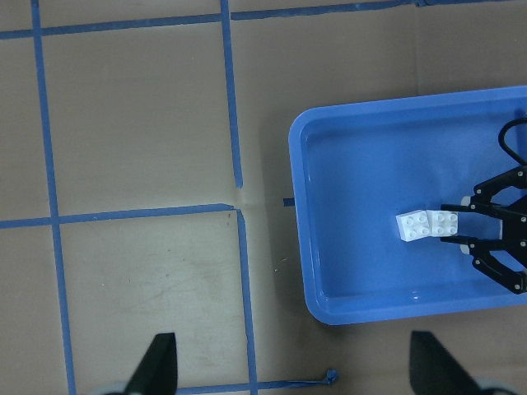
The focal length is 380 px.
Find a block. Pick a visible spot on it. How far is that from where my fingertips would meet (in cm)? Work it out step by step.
Where the fingertips would meet: pixel (295, 335), depth ≈ 16.0 cm
Block: pixel (414, 226), depth ≈ 47.4 cm
Forward = object depth − fingertip depth = 47.4 − 16.0 = 31.4 cm
Right of the fingertips ≈ 17.2 cm
Down from the fingertips ≈ -2.1 cm
Straight-line distance = √(forward² + right² + down²) = √(31.4² + 17.2² + (-2.1)²) = 35.9 cm
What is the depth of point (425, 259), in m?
0.49
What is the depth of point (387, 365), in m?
0.50
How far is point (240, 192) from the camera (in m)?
0.49
